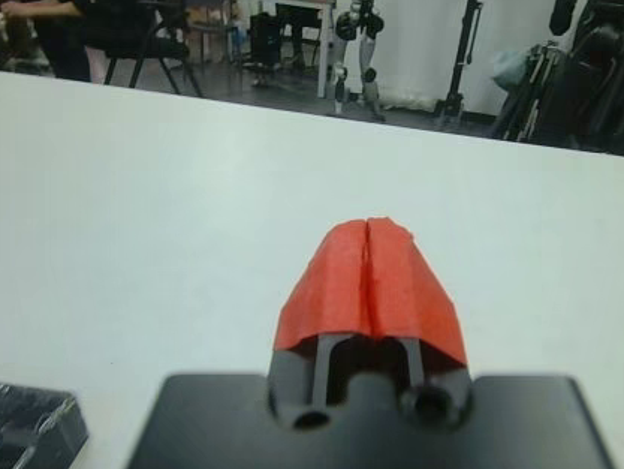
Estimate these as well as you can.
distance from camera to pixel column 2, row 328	25.0 cm
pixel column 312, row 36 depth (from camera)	388.0 cm
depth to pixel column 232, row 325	25.7 cm
